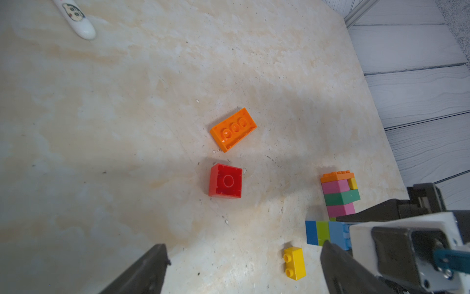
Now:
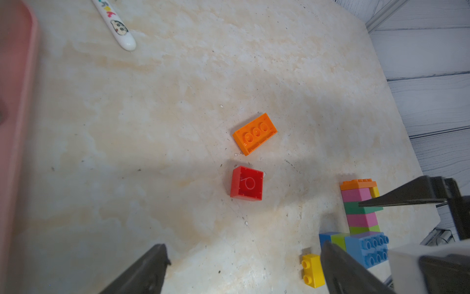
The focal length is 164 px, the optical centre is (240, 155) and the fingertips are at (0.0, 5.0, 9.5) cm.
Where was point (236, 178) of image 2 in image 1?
[213, 176]
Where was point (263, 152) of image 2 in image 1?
[243, 148]
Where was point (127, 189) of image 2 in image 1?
[90, 194]
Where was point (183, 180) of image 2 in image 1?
[156, 181]
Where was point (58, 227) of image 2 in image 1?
[6, 241]
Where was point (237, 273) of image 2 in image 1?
[217, 273]
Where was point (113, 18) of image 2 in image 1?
[65, 1]
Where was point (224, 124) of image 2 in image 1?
[200, 120]
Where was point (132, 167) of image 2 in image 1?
[95, 169]
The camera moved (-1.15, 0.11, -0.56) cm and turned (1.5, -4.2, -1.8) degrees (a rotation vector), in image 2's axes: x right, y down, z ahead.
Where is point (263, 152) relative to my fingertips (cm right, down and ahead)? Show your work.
In image 1: (243, 148)
Lens distortion: small
Corrected for the turn = (243, 148) rotated by (-1.5, 4.2, 1.8) degrees = (255, 153)
Parallax in x = 255 − 263 = -8 px, too small to triangulate
Depth by eye ≈ 23.1 cm
Right of the camera = (x − centre x) × depth / focal length = (263 − 240) × 23.1 / 164 = 3.2 cm
Down from the camera = (y − centre y) × depth / focal length = (152 − 155) × 23.1 / 164 = -0.4 cm
Offset = (right, down, depth) − fingertips = (3.2, -0.4, 23.1) − (0.0, 5.0, 9.5) = (3.2, -5.4, 13.6) cm
Would closing now pinch that exact spot? no
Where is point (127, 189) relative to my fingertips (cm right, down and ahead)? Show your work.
In image 1: (90, 194)
Lens distortion: small
Corrected for the turn = (90, 194) rotated by (-1.5, 4.2, 1.8) degrees = (109, 192)
Parallax in x = 109 − 127 = -18 px
Pixels from centre = 109 − 240 = -131 px
Depth = (focal length × move right − pixels from centre × move ahead) / parallax = (164 × (-1.15) − (-131) × (-0.56)) / (-18) = (-188.6 − 73.36) / (-18) = -261.96 / (-18) = 14.6 cm
Right of the camera = (x − centre x) × depth / focal length = (127 − 240) × 14.6 / 164 = -10.1 cm
Down from the camera = (y − centre y) × depth / focal length = (189 − 155) × 14.6 / 164 = 3.0 cm
Offset = (right, down, depth) − fingertips = (-10.1, 3.0, 14.6) − (0.0, 5.0, 9.5) = (-10.1, -2.0, 5.1) cm
Would closing now pinch that exact spot? no
